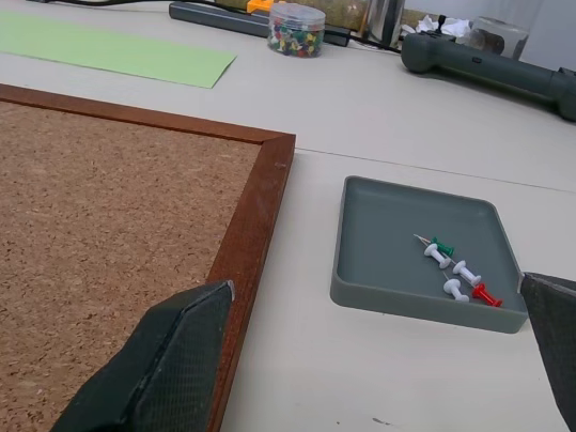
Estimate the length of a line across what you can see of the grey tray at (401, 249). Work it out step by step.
True size ≈ 9.6 cm
Edges: (337, 239), (517, 269)
Size in the image = √((517 − 337)² + (269 − 239)²) = 182 px
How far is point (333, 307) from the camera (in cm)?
17.9
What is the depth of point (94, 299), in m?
0.150
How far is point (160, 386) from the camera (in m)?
0.062
